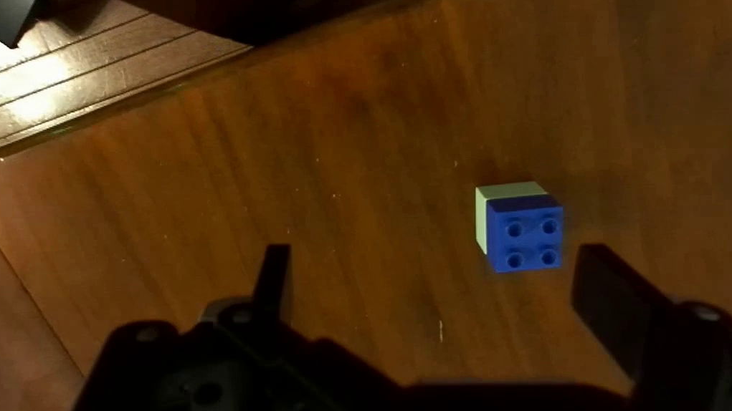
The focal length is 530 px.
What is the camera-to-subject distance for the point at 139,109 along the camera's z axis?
0.27 m

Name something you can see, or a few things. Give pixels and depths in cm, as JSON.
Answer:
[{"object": "table", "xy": [334, 192], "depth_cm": 29.2}]

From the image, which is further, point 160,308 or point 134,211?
point 160,308

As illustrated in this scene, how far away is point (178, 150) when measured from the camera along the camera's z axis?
0.28 metres

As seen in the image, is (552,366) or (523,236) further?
(552,366)

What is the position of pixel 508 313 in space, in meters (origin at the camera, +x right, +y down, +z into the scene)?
(0.086, 0.066, 0.326)

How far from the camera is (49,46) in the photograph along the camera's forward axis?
991mm

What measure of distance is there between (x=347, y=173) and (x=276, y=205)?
4.4 cm

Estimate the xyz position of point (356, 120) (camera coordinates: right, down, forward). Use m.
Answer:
(-0.005, -0.045, 0.277)

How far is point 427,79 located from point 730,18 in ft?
0.49

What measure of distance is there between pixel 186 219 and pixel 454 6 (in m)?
0.18

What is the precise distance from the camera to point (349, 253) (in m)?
0.31

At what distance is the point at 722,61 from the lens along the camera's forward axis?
0.28 m

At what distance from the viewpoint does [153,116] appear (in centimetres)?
27.0

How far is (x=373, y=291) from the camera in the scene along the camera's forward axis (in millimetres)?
316

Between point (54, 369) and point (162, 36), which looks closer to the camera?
point (54, 369)

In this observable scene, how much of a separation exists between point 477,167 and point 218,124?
14.1 centimetres

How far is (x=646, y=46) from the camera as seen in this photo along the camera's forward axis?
27.2 centimetres
